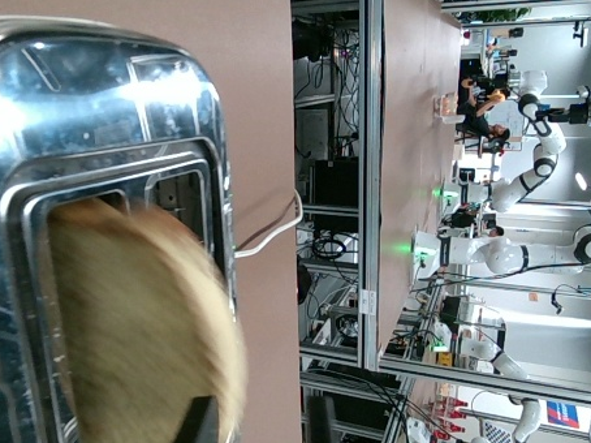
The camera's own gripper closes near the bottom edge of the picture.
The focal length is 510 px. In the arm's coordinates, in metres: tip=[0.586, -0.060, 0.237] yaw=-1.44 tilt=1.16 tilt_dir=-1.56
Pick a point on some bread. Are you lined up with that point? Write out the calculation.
Bread: pixel (151, 331)
Where the gripper would land if lowered straight down: (171, 401)
Gap right in the image ≈ -0.004 m
Gap up in the image ≈ 0.028 m
Image right, in the arm's axes = (cos(yaw), sin(yaw)) = (cos(-1.44), sin(-1.44)) = (0.130, -0.991)
Image up, in the arm's axes = (-sin(yaw), cos(yaw)) = (0.991, 0.130)
Move = gap right × image right + gap up × image up = -0.004 × (0.130, -0.991) + 0.028 × (0.991, 0.130) = (0.027, 0.008) m
Goal = tip + move = (0.586, -0.060) + (0.027, 0.008) = (0.613, -0.052) m
Length of the move = √(0.027² + 0.008²) = 0.028 m
Lined up (within 0.02 m)? 0.028 ≥ 0.02, so no
